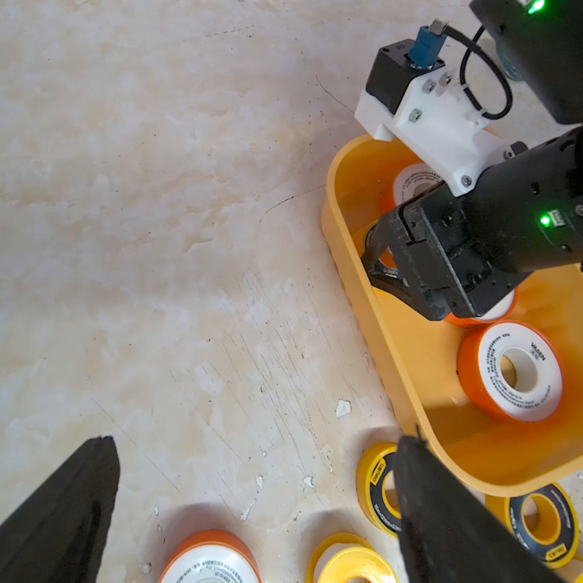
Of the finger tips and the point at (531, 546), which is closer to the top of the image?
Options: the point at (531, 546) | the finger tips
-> the finger tips
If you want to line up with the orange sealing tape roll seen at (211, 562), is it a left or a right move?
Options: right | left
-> left
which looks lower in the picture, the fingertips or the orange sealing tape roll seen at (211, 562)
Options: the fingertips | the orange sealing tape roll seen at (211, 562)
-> the orange sealing tape roll seen at (211, 562)
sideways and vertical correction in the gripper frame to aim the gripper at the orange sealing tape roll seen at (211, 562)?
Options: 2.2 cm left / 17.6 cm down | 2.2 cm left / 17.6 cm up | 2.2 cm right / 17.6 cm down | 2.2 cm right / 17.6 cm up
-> 2.2 cm left / 17.6 cm down
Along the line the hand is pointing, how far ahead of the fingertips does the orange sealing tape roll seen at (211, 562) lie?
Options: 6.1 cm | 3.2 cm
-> 6.1 cm
